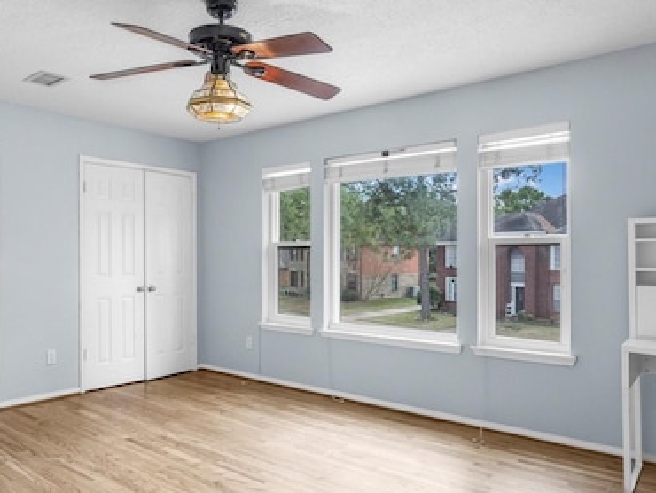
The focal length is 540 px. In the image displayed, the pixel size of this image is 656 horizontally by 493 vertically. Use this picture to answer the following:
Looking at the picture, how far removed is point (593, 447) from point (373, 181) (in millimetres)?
2655

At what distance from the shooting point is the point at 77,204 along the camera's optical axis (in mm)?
4984

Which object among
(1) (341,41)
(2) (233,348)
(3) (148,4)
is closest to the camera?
(3) (148,4)

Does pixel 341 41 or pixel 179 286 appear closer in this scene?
pixel 341 41

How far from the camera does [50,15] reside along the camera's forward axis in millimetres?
2904

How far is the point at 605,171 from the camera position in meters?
3.77

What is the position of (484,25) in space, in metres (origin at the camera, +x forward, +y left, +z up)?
(3.25, -0.89, 1.27)

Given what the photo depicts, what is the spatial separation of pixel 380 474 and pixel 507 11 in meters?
2.74

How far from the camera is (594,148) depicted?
3814 millimetres

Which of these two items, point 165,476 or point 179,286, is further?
point 179,286

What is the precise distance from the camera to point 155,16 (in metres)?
2.95

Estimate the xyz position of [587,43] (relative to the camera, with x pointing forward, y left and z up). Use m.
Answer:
(3.57, -1.59, 1.26)

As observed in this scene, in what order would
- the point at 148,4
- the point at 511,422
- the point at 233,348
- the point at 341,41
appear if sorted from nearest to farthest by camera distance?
the point at 148,4, the point at 341,41, the point at 511,422, the point at 233,348

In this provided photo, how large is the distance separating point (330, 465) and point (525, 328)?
179 centimetres

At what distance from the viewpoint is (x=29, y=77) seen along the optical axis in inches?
153

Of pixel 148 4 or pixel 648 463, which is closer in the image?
pixel 148 4

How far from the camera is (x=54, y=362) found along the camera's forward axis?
4.76 m

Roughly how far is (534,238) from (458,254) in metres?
0.57

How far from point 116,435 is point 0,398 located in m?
1.36

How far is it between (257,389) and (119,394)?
52.3 inches

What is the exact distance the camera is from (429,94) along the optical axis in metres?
4.53

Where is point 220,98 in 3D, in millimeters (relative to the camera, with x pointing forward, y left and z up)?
(2573, 523, 709)

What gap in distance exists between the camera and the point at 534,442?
3.94 meters
